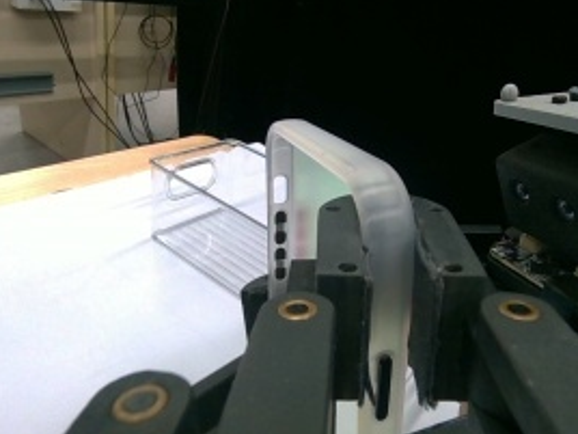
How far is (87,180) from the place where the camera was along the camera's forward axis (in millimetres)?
525

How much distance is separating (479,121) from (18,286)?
3.281ft

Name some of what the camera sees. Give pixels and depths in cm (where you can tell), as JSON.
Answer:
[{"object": "tray", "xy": [210, 219], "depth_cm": 45.5}, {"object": "case", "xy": [391, 258]}]

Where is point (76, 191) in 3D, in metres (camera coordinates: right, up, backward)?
(-0.205, 0.025, -0.475)

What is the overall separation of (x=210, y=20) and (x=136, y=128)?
55.2 centimetres

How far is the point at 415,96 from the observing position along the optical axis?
1.178 metres

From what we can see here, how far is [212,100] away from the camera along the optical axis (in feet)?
4.930

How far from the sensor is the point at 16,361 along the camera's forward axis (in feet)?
0.960

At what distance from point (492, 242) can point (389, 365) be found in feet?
0.367

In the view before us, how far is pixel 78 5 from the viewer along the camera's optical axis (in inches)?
55.80

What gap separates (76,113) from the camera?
1.729 metres

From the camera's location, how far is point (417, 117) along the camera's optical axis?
3.886ft

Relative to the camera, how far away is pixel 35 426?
0.847ft

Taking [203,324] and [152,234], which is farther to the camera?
[152,234]

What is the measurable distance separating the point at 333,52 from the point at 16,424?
1.271 metres

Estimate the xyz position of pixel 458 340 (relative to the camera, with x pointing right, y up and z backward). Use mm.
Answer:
(27, -19, -71)

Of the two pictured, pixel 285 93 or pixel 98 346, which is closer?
pixel 98 346

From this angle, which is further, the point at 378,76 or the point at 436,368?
the point at 378,76
